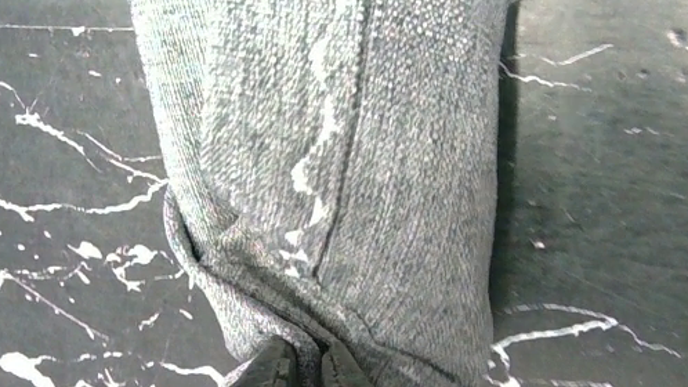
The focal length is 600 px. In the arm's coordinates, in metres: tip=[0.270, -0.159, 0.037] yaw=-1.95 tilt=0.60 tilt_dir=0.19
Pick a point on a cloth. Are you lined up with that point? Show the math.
Cloth: at (321, 42)
Going straight down, the gripper lands at: (341, 305)
Offset right in the image ≈ 0.003 m
Offset up in the image ≈ 0.071 m
Image right, in the arm's axes = (cos(yaw), sin(yaw)) = (cos(-1.95), sin(-1.95)) = (-0.370, -0.929)
Image up, in the arm's axes = (-sin(yaw), cos(yaw)) = (0.929, -0.370)
Move = offset right × image right + offset up × image up = 0.003 × (-0.370, -0.929) + 0.071 × (0.929, -0.370) = (0.065, -0.029) m
New position = tip + move = (0.270, -0.159) + (0.065, -0.029) = (0.335, -0.188) m
Distance to move = √(0.065² + (-0.029)²) = 0.071 m
Lined up (within 0.02 m)? 0.071 ≥ 0.02, so no
